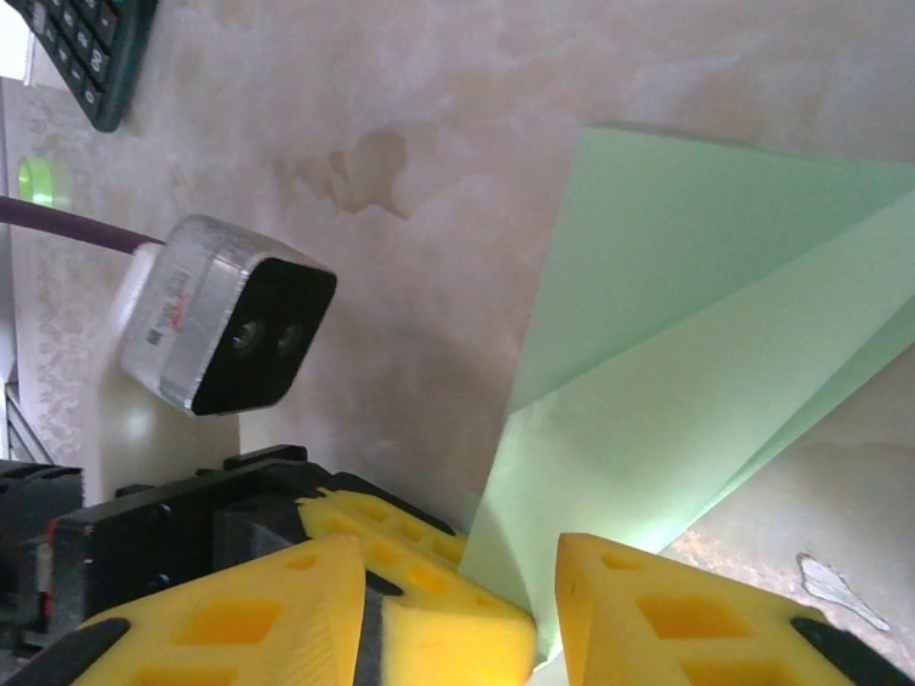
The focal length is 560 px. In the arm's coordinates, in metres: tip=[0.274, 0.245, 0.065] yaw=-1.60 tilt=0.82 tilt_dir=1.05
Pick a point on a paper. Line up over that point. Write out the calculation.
Paper: pixel (686, 358)
Going straight down, the gripper lands at: (612, 484)
Error right in the picture ≈ 0.016 m
Error up in the picture ≈ 0.031 m
Picture right, in the arm's axes = (cos(yaw), sin(yaw)) = (cos(-1.60), sin(-1.60)) = (-0.029, -1.000)
Picture up, in the arm's axes = (-sin(yaw), cos(yaw)) = (1.000, -0.029)
Move = error right * picture right + error up * picture up = 0.016 * (-0.029, -1.000) + 0.031 * (1.000, -0.029) = (0.031, -0.017) m
Target = tip + move = (0.274, 0.245) + (0.031, -0.017) = (0.305, 0.228) m
Distance to move = sqrt(0.031^2 + (-0.017)^2) = 0.035 m
Lined up to begin with (within 0.02 m)? 0.035 >= 0.02, so no
